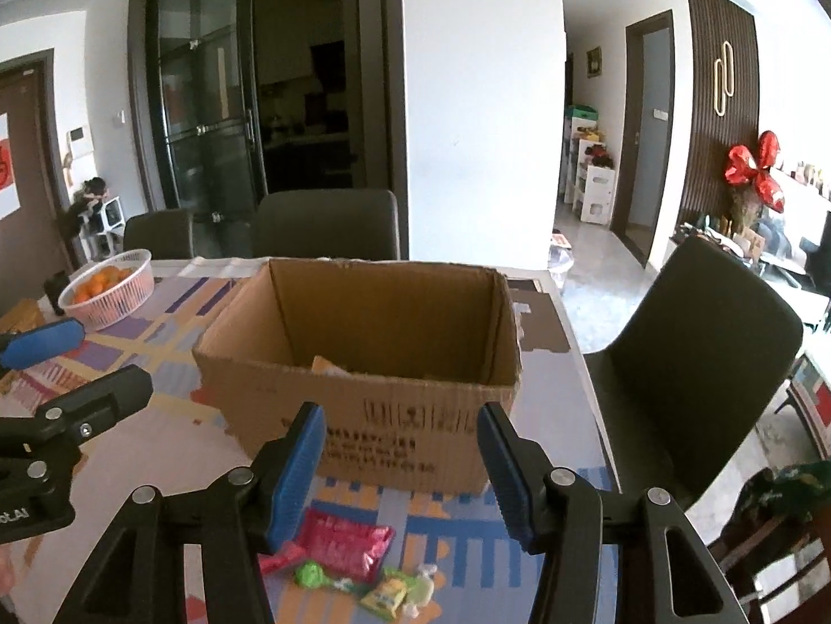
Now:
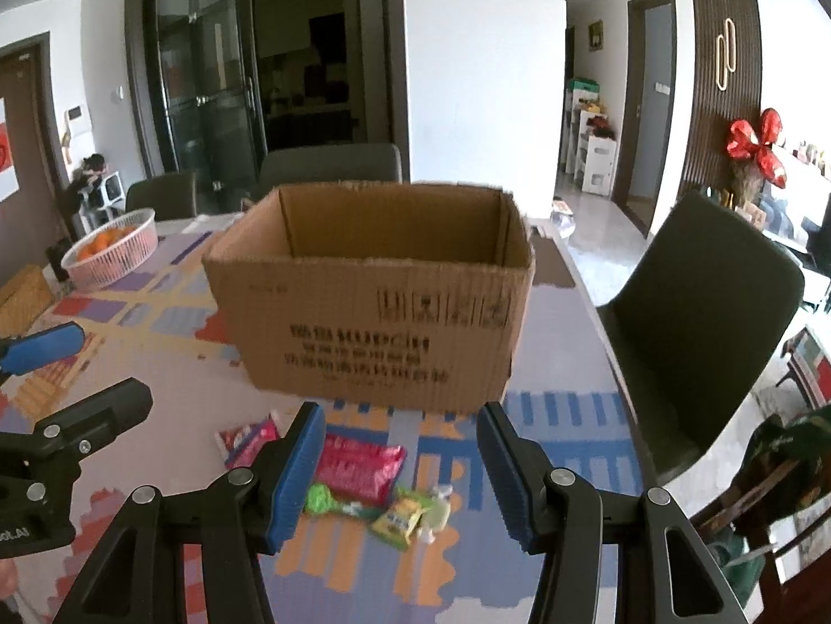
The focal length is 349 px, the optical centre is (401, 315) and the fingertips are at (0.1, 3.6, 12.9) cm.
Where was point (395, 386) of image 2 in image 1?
[384, 471]
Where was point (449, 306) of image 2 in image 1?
[434, 416]
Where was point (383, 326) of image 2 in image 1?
[371, 429]
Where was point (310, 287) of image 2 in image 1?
[298, 392]
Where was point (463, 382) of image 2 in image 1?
[450, 473]
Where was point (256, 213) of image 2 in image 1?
[245, 292]
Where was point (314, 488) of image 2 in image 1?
[307, 564]
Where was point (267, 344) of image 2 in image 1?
[260, 429]
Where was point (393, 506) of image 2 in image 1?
[380, 586]
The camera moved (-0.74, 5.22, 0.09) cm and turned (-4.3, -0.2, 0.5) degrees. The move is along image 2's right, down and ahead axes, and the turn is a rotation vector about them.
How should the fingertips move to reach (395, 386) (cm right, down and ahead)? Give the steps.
In image 1: (384, 471)
Lens distortion: too large to triangulate
Depth by eye ≈ 27.3 cm
Right of the camera = (x − centre x) × depth / focal length = (395 − 401) × 27.3 / 349 = -0.5 cm
Down from the camera = (y − centre y) × depth / focal length = (386 − 315) × 27.3 / 349 = 5.6 cm
Offset = (right, down, depth) − fingertips = (-0.5, 5.6, 27.3) − (0.1, 3.6, 12.9) = (-0.6, 2.0, 14.4) cm
Would closing now pinch that exact spot? no
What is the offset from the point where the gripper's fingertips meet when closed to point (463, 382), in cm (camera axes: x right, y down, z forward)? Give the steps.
In image 1: (450, 473)
Lens distortion: too large to triangulate
Depth by eye ≈ 25.7 cm
Right of the camera ≈ 4.7 cm
Down from the camera ≈ 5.1 cm
Offset = (right, down, depth) − fingertips = (4.7, 5.1, 25.7) − (0.1, 3.6, 12.9) = (4.6, 1.5, 12.8) cm
Would closing now pinch that exact spot? no
